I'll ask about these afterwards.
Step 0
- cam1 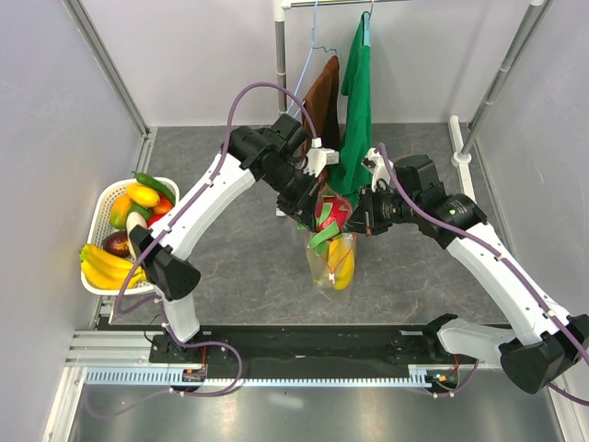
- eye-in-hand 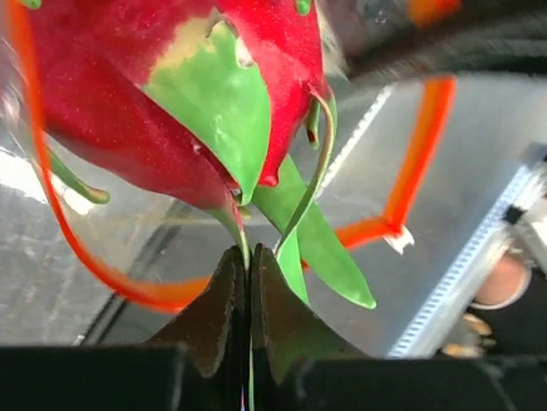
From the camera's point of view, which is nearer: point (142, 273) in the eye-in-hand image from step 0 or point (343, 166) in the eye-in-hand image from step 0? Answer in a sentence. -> When point (142, 273) in the eye-in-hand image from step 0 and point (343, 166) in the eye-in-hand image from step 0 are compared by distance to the camera, the closer is point (142, 273) in the eye-in-hand image from step 0.
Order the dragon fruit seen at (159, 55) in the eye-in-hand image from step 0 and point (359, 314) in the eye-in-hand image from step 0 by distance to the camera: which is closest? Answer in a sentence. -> The dragon fruit seen at (159, 55) in the eye-in-hand image from step 0 and point (359, 314) in the eye-in-hand image from step 0 differ in depth, and the closer of them is the dragon fruit seen at (159, 55) in the eye-in-hand image from step 0.
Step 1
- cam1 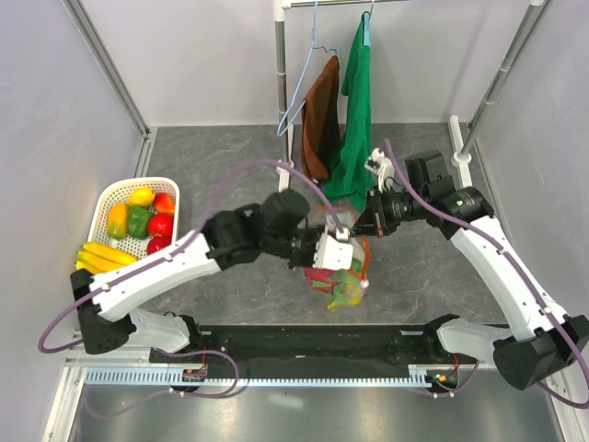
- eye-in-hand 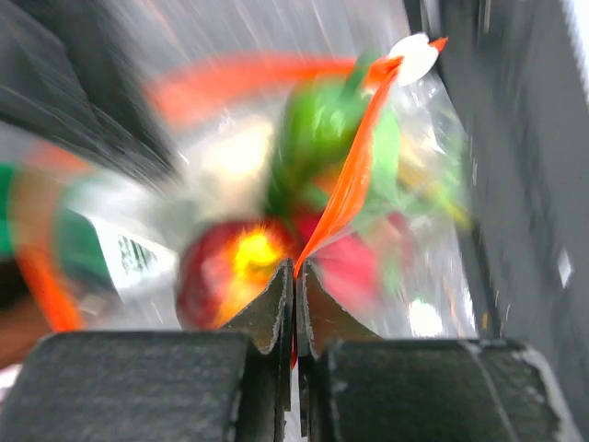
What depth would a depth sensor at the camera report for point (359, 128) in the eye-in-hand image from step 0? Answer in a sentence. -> The range from the camera to point (359, 128) in the eye-in-hand image from step 0 is 52.2cm.
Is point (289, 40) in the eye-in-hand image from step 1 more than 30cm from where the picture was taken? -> Yes
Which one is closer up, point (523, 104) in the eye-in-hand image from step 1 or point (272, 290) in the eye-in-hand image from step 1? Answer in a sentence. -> Between point (272, 290) in the eye-in-hand image from step 1 and point (523, 104) in the eye-in-hand image from step 1, the nearer to the camera turns out to be point (272, 290) in the eye-in-hand image from step 1.
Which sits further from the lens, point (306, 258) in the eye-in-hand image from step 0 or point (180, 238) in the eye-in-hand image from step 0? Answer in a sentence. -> Looking at point (180, 238) in the eye-in-hand image from step 0 and point (306, 258) in the eye-in-hand image from step 0, the one further back is point (180, 238) in the eye-in-hand image from step 0.
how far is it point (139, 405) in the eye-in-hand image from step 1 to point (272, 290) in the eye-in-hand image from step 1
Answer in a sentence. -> The distance separating point (139, 405) in the eye-in-hand image from step 1 and point (272, 290) in the eye-in-hand image from step 1 is roughly 7.8cm.
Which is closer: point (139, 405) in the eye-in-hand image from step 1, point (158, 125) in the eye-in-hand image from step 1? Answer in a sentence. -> Weighing point (139, 405) in the eye-in-hand image from step 1 against point (158, 125) in the eye-in-hand image from step 1 for camera distance, the nearer is point (139, 405) in the eye-in-hand image from step 1.
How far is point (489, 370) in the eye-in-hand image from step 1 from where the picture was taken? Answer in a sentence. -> The image puts point (489, 370) in the eye-in-hand image from step 1 at a depth of 3.2cm.
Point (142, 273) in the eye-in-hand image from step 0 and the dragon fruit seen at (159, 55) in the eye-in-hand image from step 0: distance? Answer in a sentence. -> The 3D distance between point (142, 273) in the eye-in-hand image from step 0 and the dragon fruit seen at (159, 55) in the eye-in-hand image from step 0 comes to 35.9cm.
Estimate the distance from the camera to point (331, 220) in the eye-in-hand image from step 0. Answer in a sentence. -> From where the picture was taken, point (331, 220) in the eye-in-hand image from step 0 is about 55.8cm away.
